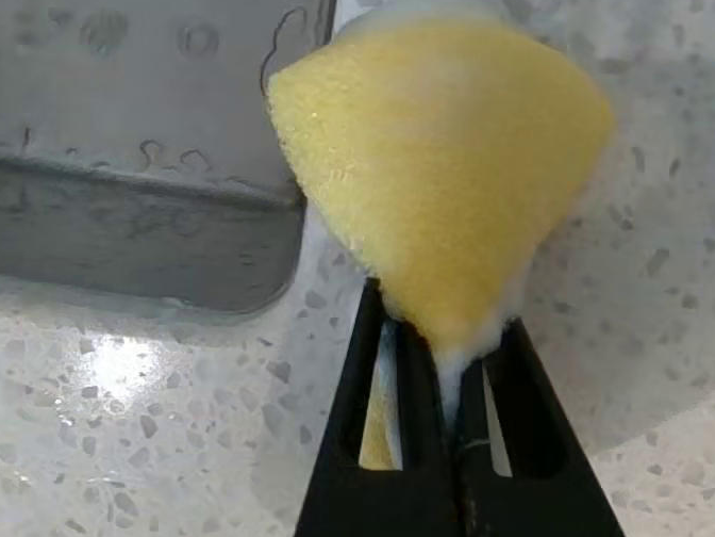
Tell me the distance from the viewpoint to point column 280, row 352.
I'd estimate 12.6cm.
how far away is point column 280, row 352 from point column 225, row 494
Roughly 3.0cm.
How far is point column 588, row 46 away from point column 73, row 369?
About 11.2cm apart.
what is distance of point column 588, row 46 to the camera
Around 12.7cm.
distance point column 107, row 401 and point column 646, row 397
Approximately 10.2cm.
